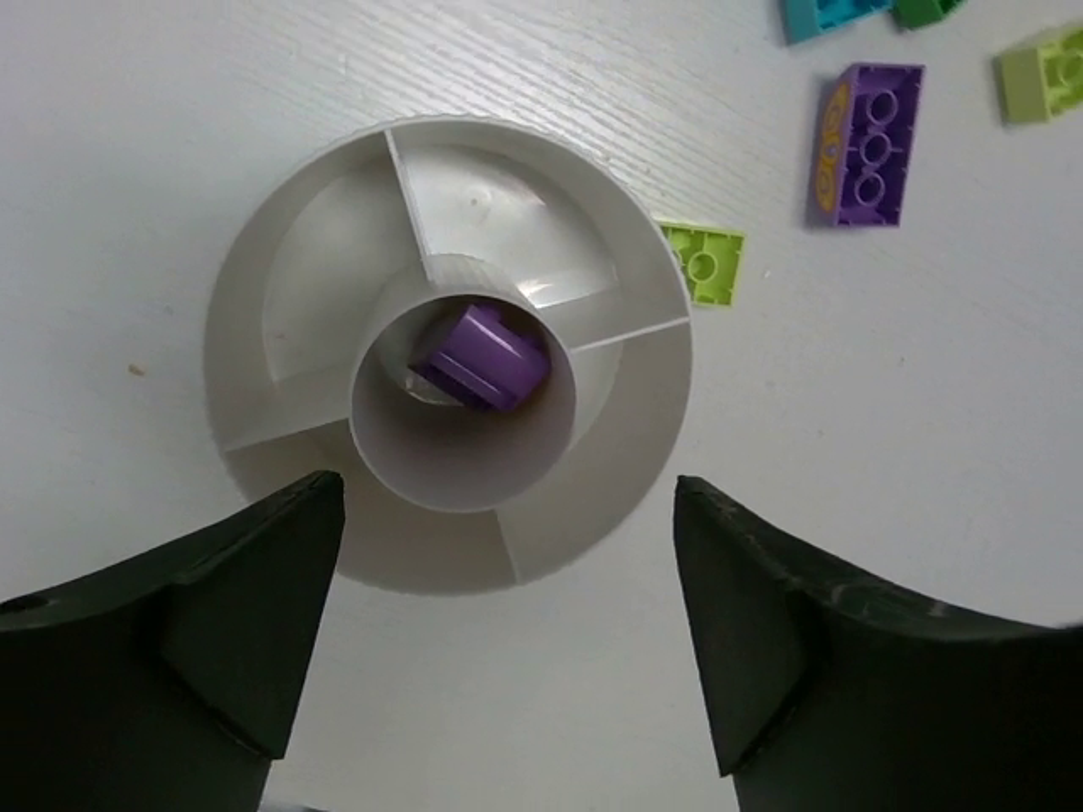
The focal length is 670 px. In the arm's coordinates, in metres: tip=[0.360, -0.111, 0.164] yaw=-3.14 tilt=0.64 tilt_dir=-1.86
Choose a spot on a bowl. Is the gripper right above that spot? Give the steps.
Bowl: pixel (305, 290)
Where the gripper would land: (472, 413)
Gap right in the image ≈ -0.056 m
Gap up in the image ≈ 0.031 m
Image right, in the arm's axes = (cos(yaw), sin(yaw)) = (cos(-3.14), sin(-3.14)) = (-1.000, -0.002)
Image up, in the arm's axes = (-sin(yaw), cos(yaw)) = (0.002, -1.000)
Move = gap right × image right + gap up × image up = -0.056 × (-1.000, -0.002) + 0.031 × (0.002, -1.000) = (0.056, -0.031) m
New position = tip + move = (0.360, -0.111) + (0.056, -0.031) = (0.416, -0.142) m
Distance to move = √(0.056² + (-0.031)²) = 0.064 m
Lined up (within 0.02 m)? 0.064 ≥ 0.02, so no
